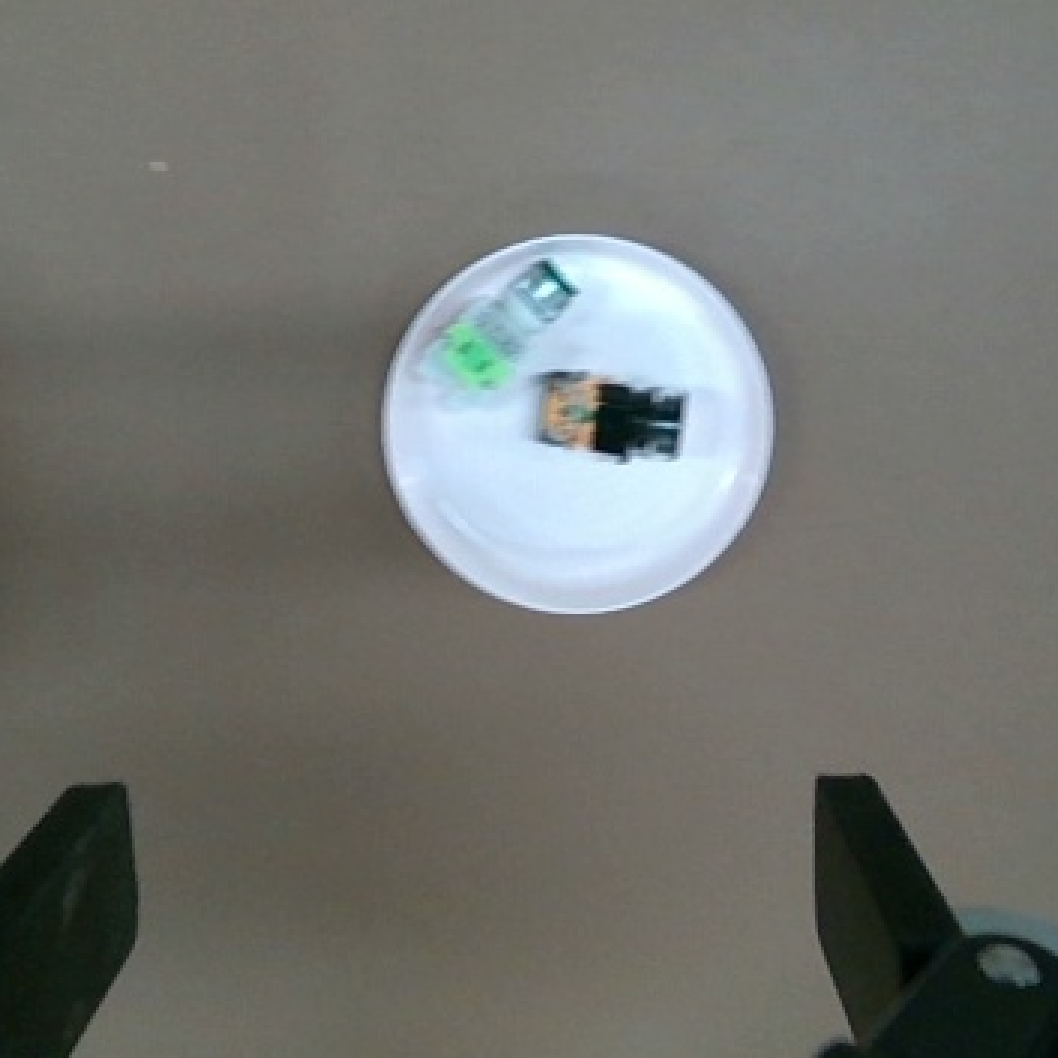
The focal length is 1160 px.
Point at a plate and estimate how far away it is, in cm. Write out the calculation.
Position in the image: (558, 531)
Endpoints: (382, 424), (771, 424)
Size in the image = 771 - 382 = 389 px
Actual size ≈ 18.7 cm
Distance = focal length * actual size / size in the image = 1160 * 18.7 / 389 = 55.8 cm
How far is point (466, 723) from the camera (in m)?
0.592
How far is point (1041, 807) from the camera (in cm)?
58.6
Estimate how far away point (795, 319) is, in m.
0.560
